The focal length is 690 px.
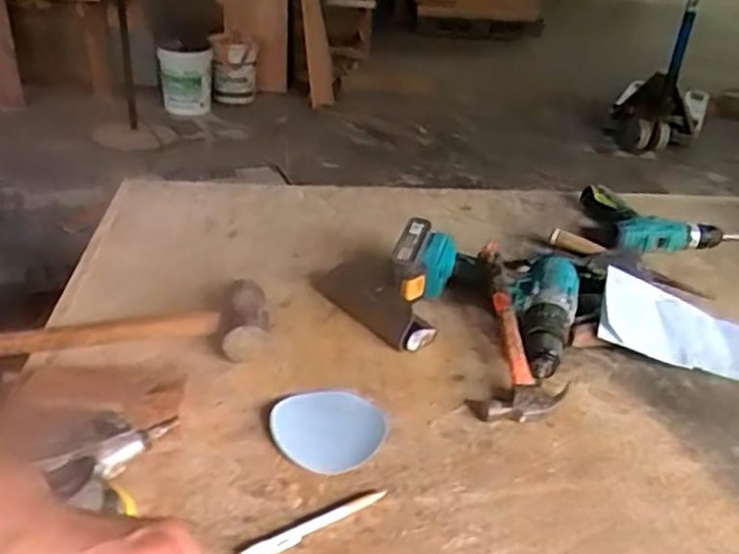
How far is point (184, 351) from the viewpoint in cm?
81.2

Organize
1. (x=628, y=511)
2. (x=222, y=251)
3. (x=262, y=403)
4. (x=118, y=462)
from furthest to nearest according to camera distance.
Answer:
(x=222, y=251)
(x=262, y=403)
(x=628, y=511)
(x=118, y=462)

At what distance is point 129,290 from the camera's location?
94.2 centimetres

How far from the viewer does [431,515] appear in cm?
62.3

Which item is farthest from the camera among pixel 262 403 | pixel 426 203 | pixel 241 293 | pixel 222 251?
pixel 426 203

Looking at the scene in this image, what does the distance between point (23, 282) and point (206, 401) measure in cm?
177.1

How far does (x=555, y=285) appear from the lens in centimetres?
85.8

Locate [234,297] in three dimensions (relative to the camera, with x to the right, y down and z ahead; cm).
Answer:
(-16.0, 2.4, 82.4)

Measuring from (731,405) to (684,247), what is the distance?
372 mm

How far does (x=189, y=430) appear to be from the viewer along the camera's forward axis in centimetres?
70.9

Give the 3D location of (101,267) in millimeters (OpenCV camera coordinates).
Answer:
(-380, -13, 991)

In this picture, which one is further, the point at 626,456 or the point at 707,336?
the point at 707,336

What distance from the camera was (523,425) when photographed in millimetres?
730

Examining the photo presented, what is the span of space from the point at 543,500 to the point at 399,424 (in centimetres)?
16.6

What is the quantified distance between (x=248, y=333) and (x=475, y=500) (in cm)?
30.9

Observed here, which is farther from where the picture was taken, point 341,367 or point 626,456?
point 341,367

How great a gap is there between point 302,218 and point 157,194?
0.267 m

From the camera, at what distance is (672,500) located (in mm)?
650

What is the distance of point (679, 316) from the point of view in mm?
878

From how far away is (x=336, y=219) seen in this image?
1193mm

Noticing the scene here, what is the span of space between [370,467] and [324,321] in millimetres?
261

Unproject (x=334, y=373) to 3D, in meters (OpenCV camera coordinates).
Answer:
(-0.040, 0.110, 0.787)

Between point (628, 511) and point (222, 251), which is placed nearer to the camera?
point (628, 511)
